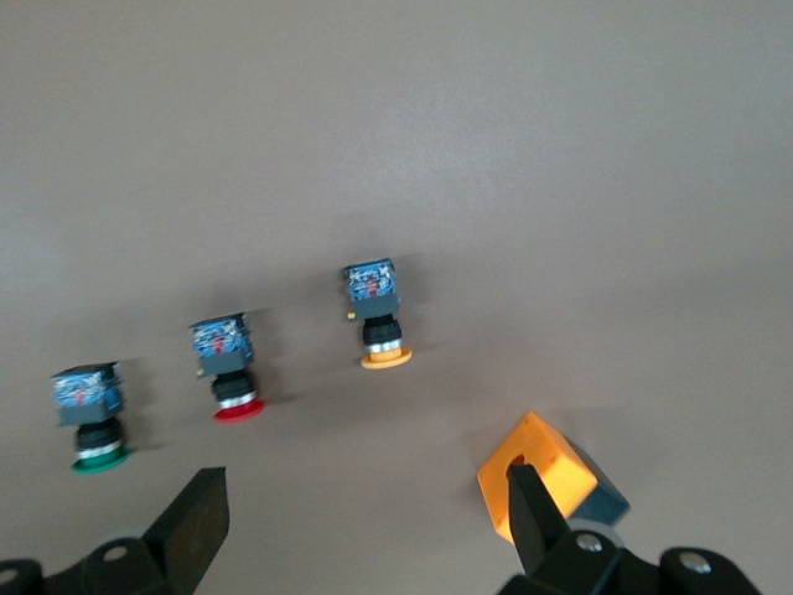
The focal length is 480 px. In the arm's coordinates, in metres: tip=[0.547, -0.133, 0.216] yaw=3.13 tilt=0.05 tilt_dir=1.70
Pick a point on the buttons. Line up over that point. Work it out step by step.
Buttons: pixel (387, 357)
Spot straight below the gripper: (380, 336)
Error right in the picture ≈ 0.004 m
Error up in the picture ≈ -0.016 m
Picture right, in the arm's axes = (cos(yaw), sin(yaw)) = (cos(3.13), sin(3.13)) = (-1.000, 0.012)
Picture up, in the arm's axes = (-sin(yaw), cos(yaw)) = (-0.012, -1.000)
Move = error right * picture right + error up * picture up = 0.004 * (-1.000, 0.012) + (-0.016) * (-0.012, -1.000) = (-0.004, 0.016) m
Goal = tip + move = (0.547, -0.133) + (-0.004, 0.016) = (0.543, -0.117) m
Distance to move = sqrt((-0.004)^2 + 0.016^2) = 0.016 m
Lined up before the move (within 0.02 m)? 0.016 < 0.02, so yes
